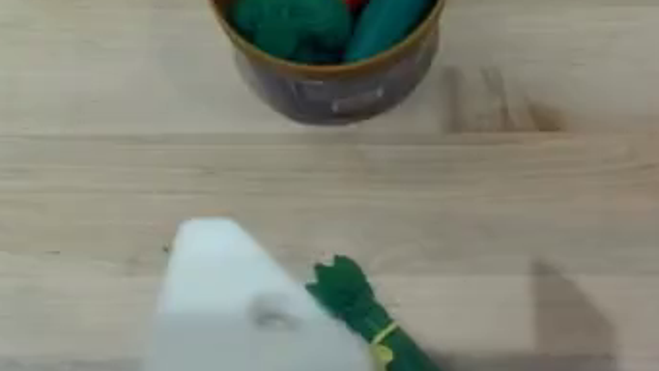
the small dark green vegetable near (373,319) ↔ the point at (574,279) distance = 12.5 centimeters
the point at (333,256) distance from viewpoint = 43.3 centimeters
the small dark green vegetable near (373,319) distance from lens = 40.9 centimeters
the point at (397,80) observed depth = 41.0 centimeters
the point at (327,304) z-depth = 41.4 centimeters
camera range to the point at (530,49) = 46.2 centimeters
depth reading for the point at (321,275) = 42.5 centimeters
